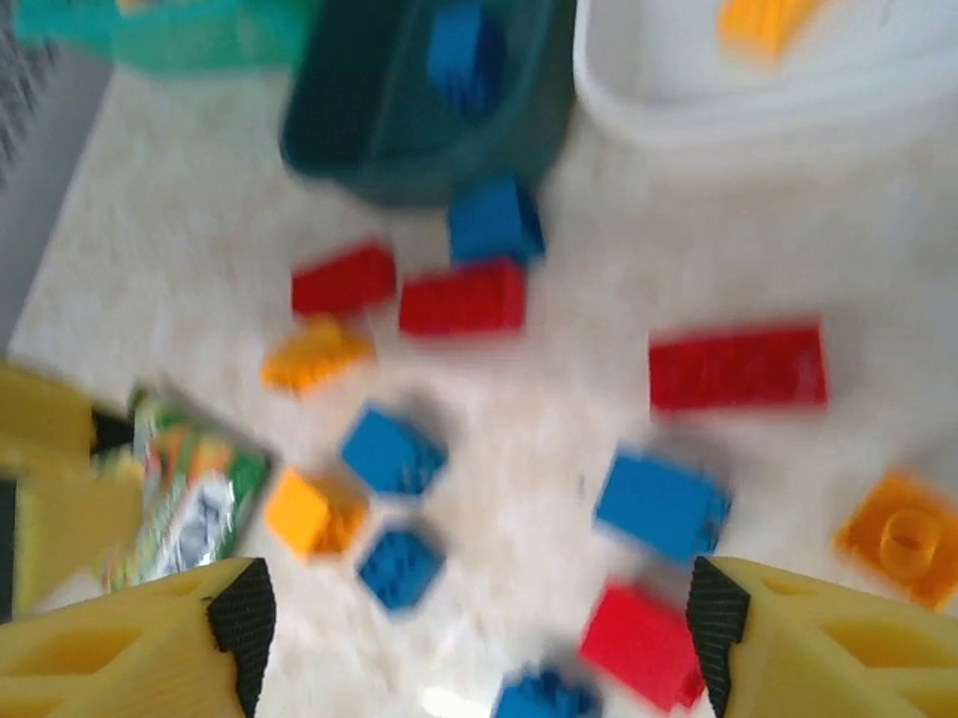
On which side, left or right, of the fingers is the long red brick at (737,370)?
Right, judging by the image.
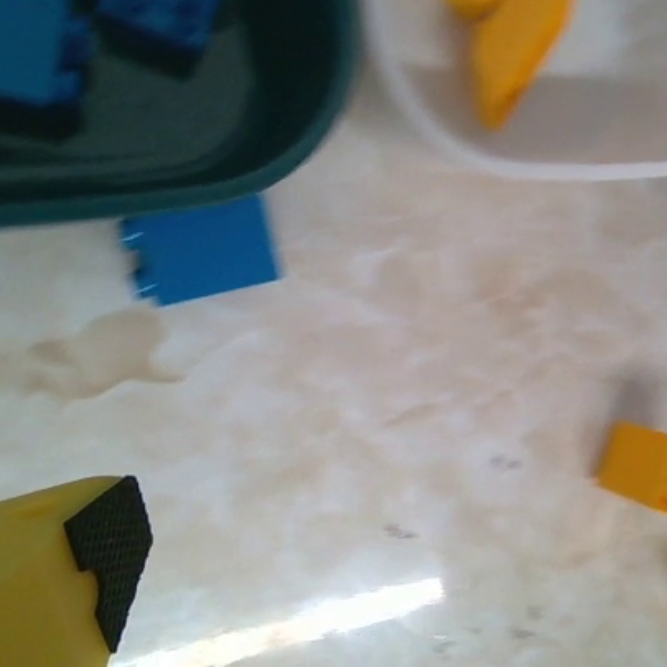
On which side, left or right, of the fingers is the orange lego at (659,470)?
Right, judging by the image.
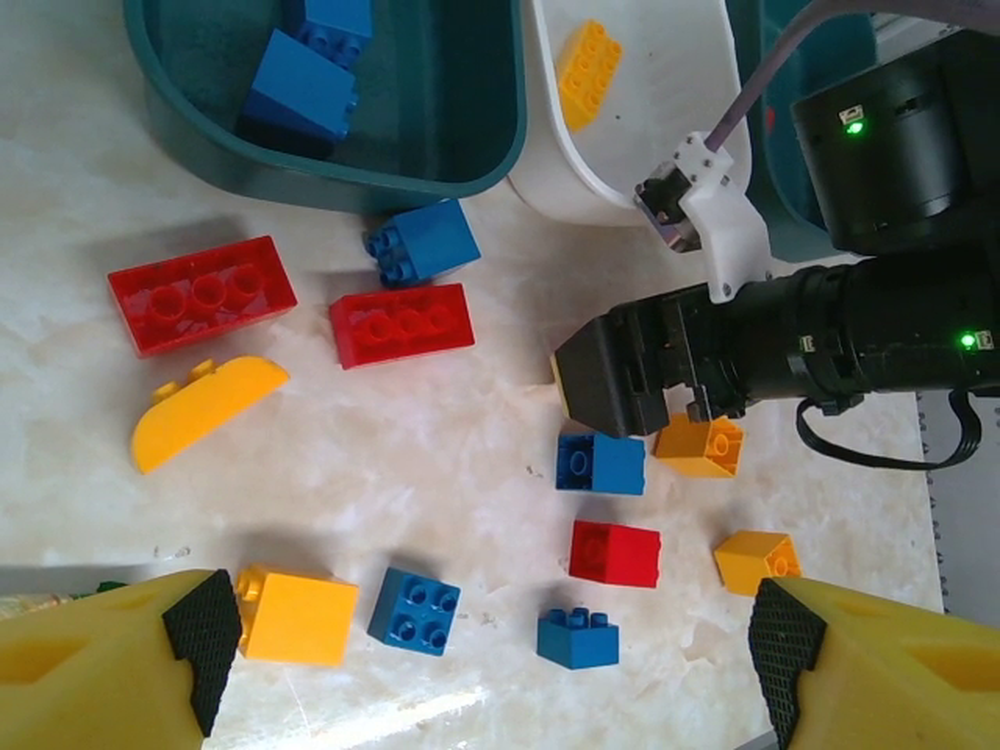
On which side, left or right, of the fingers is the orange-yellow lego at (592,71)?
Right, judging by the image.
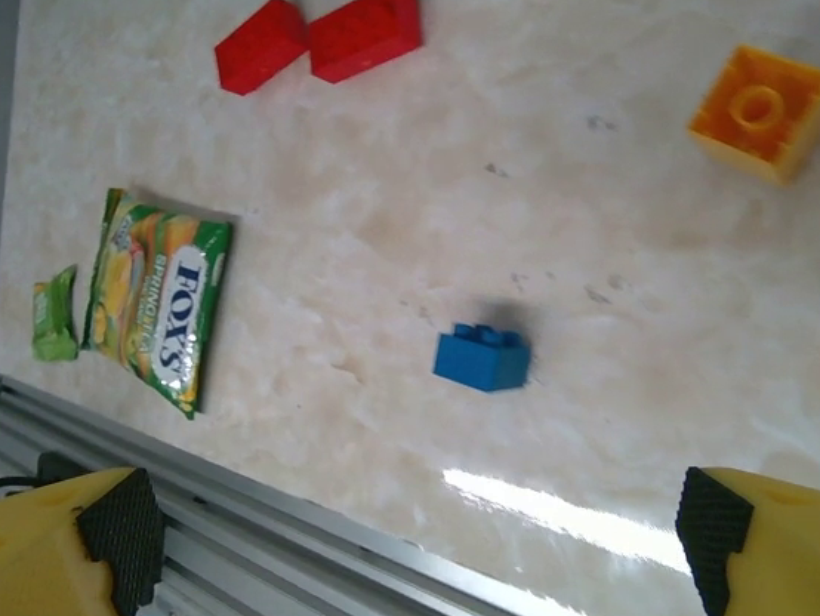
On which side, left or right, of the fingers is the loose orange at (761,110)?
Right, judging by the image.
